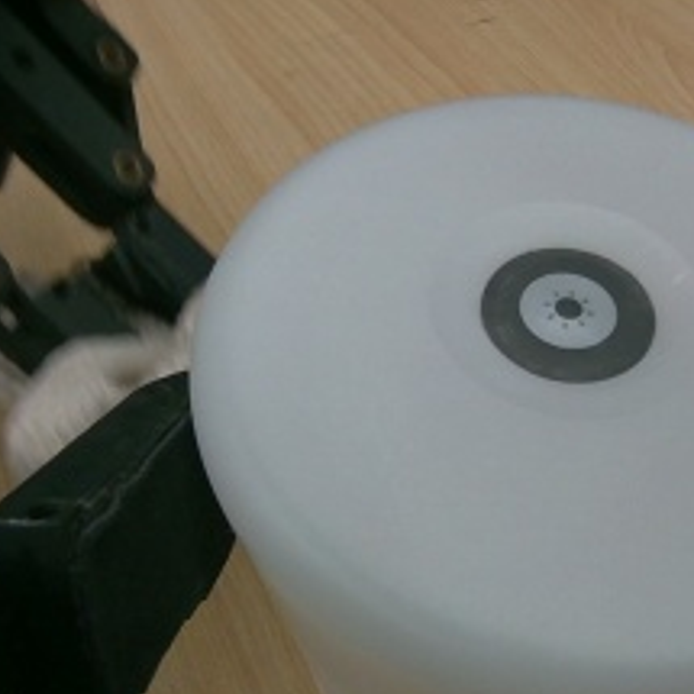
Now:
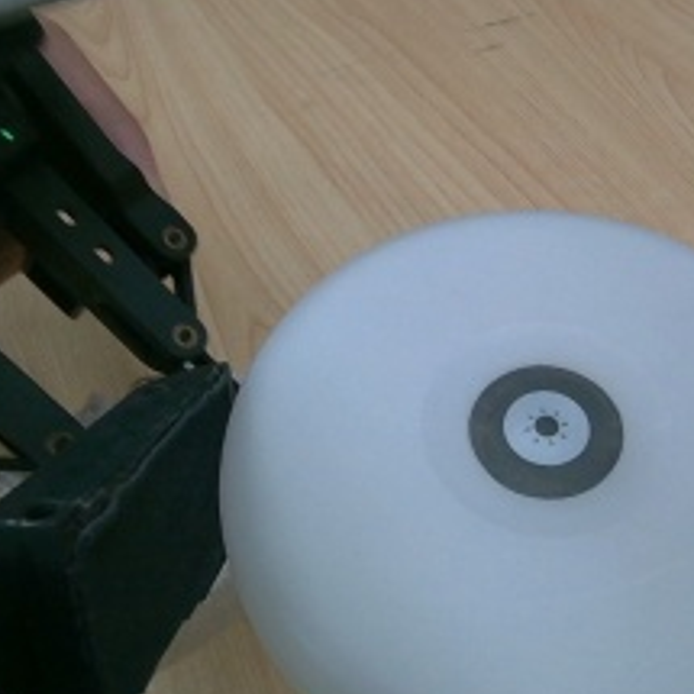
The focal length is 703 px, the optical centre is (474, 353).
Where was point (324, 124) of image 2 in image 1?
[309, 94]
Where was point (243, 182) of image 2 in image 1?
[221, 153]
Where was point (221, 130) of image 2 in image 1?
[196, 98]
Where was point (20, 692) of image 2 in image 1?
on the gripper
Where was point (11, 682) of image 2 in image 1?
on the gripper
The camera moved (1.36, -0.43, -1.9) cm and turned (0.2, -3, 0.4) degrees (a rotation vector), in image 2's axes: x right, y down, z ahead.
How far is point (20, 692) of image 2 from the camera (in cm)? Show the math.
Same point in image 1: it moves with the camera, so can't triangulate
Estimated depth ≈ 6.1 cm
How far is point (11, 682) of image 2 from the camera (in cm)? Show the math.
Same point in image 1: it moves with the camera, so can't triangulate
Estimated depth ≈ 6.0 cm
